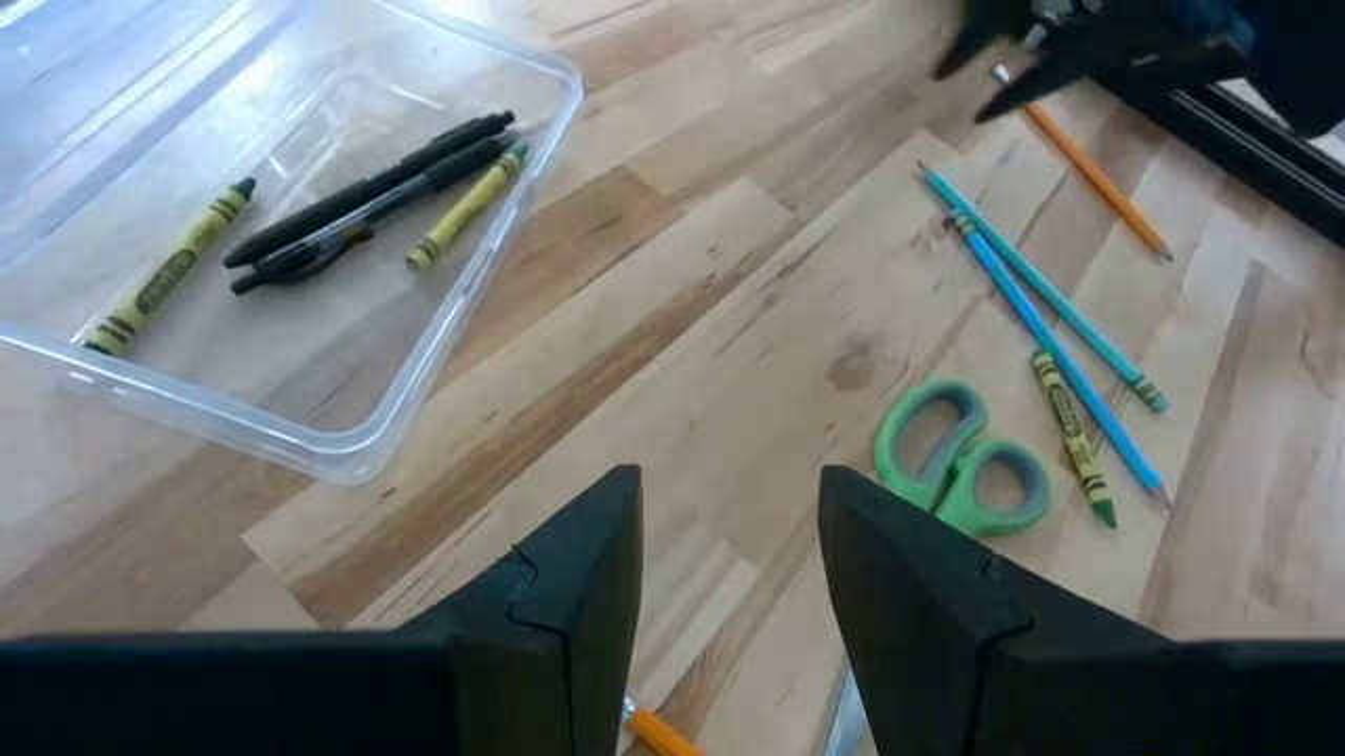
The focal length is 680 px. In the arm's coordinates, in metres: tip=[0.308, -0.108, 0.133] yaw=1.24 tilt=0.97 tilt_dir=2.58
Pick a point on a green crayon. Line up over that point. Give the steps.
Green crayon: at (1068, 414)
Where the gripper would land: (576, 666)
Offset right in the image ≈ 0.226 m
Offset up in the image ≈ 0.123 m
Image right, in the arm's axes = (cos(yaw), sin(yaw)) = (cos(1.24), sin(1.24)) = (0.325, 0.946)
Image up, in the arm's axes = (-sin(yaw), cos(yaw)) = (-0.946, 0.325)
Move = offset right · image right + offset up · image up = 0.226 · (0.325, 0.946) + 0.123 · (-0.946, 0.325) = (-0.043, 0.254) m
Goal = tip + move = (0.308, -0.108) + (-0.043, 0.254) = (0.265, 0.146) m
Length of the move = √((-0.043)² + 0.254²) = 0.258 m
Lined up before moving (within 0.02 m)? 0.258 ≥ 0.02, so no
